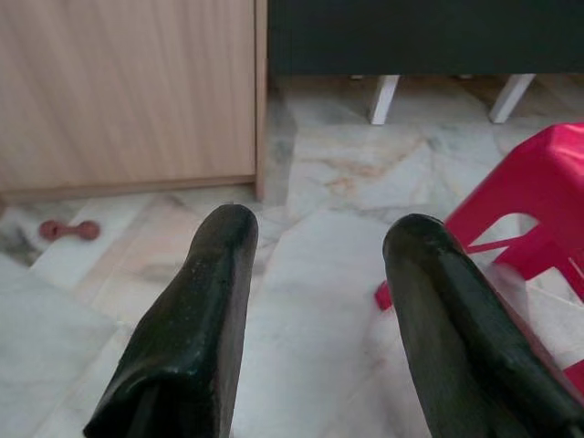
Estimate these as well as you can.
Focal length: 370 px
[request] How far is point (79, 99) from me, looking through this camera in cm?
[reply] 60
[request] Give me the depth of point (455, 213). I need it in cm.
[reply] 53
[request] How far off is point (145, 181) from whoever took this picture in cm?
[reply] 78
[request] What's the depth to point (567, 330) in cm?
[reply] 77
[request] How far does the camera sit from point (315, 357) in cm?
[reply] 68
